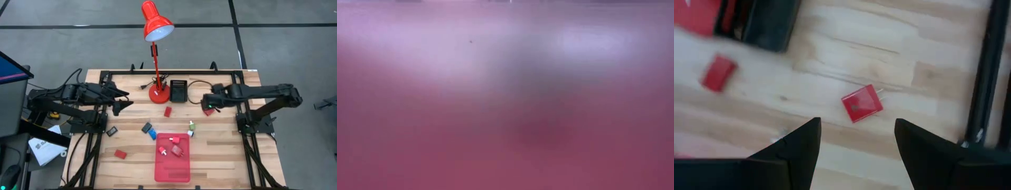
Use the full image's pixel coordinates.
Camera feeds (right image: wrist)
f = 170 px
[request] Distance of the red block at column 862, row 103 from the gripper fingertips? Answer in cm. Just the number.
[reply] 16.8
